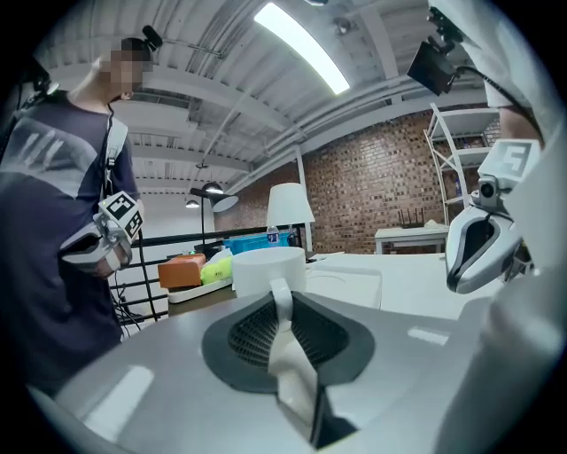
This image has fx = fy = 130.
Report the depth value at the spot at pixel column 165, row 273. 1.1 feet
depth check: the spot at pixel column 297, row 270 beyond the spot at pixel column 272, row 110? no
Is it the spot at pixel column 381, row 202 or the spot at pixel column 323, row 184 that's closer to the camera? the spot at pixel column 381, row 202
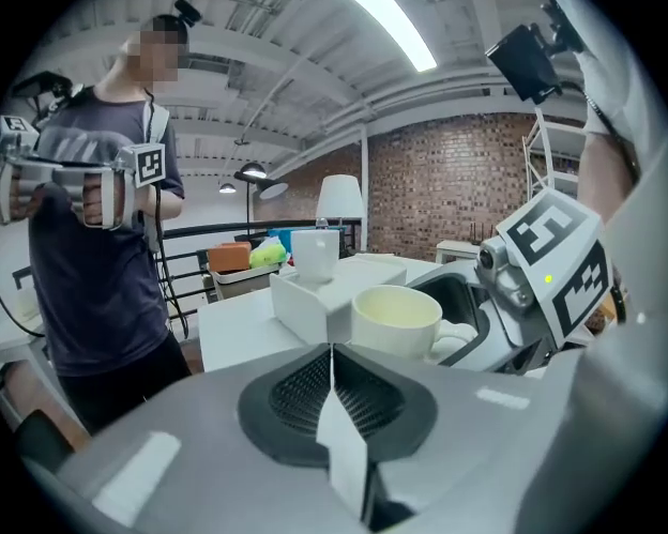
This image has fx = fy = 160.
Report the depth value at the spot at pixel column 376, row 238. 8.3 feet
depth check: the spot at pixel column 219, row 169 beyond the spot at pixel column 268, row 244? yes
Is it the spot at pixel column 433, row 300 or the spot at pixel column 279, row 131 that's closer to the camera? the spot at pixel column 433, row 300
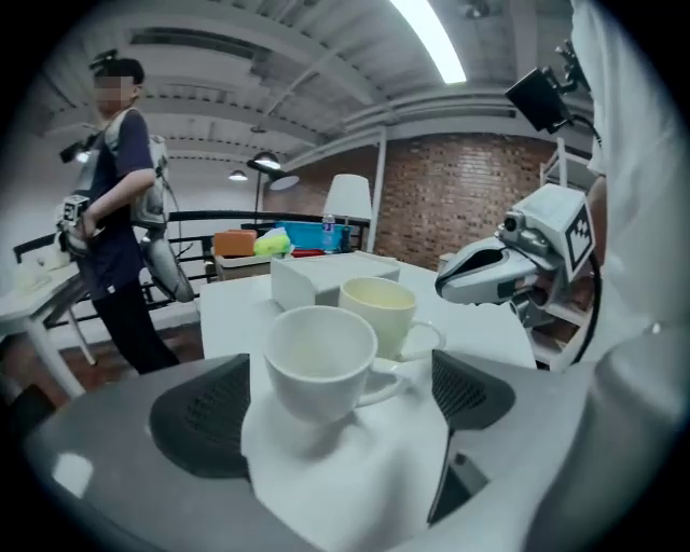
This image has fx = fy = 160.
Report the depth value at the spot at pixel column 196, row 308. 4.0 feet
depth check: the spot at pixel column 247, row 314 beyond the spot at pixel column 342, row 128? no
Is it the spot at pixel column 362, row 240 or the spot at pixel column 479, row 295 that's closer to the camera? the spot at pixel column 479, row 295
